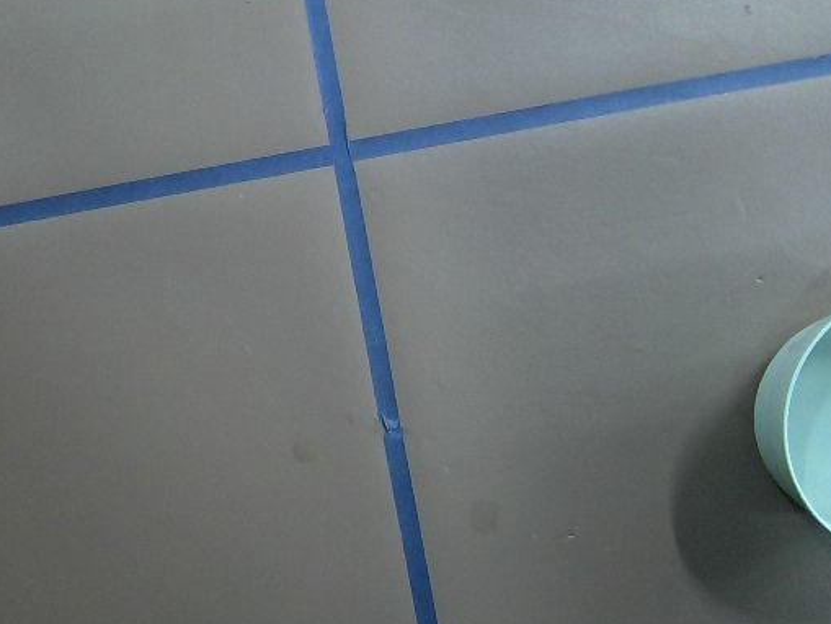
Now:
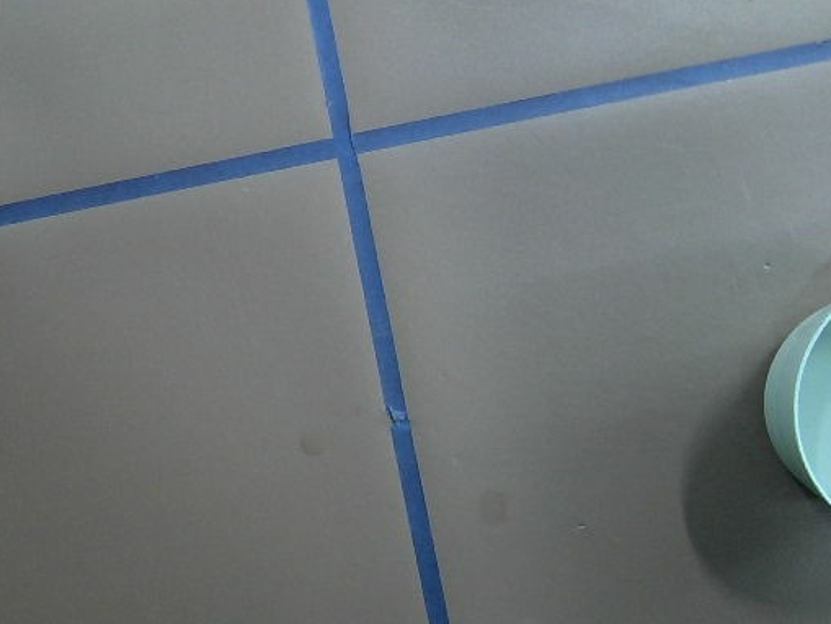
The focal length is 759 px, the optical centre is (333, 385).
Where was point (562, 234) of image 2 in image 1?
[557, 245]
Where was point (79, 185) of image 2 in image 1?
[74, 188]
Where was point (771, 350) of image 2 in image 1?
[762, 364]
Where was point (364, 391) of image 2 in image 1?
[358, 398]
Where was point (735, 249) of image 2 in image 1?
[729, 262]
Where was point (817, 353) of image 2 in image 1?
[807, 368]
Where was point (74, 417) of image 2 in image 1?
[66, 421]
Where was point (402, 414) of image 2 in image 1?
[395, 422]
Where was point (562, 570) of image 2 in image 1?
[551, 580]
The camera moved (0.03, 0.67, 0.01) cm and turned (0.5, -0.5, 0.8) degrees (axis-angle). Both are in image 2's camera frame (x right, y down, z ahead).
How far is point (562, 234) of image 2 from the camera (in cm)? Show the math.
Same point in image 1: (557, 245)
Lens distortion: small
With the camera's turn undone = (557, 245) rotated by (-0.5, 0.5, -0.8) degrees = (562, 248)
Disparity in y = 248 - 234 = 14 px
Pixels from centre = 248 - 385 = -137 px
Depth = (focal length * move down - pixels from centre * move ahead) / disparity = (759 * 0.67 - (-137) * 0.01) / 14 = (508.53 - (-1.37)) / 14 = 509.9 / 14 = 36.4 cm
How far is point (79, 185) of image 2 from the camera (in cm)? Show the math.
Same point in image 1: (74, 188)
Lens distortion: small
With the camera's turn undone = (74, 188) rotated by (-0.5, 0.5, -0.8) degrees = (79, 199)
Disparity in y = 199 - 185 = 14 px
Pixels from centre = 199 - 385 = -186 px
Depth = (focal length * move down - pixels from centre * move ahead) / disparity = (759 * 0.67 - (-186) * 0.01) / 14 = (508.53 - (-1.86)) / 14 = 510.39 / 14 = 36.5 cm
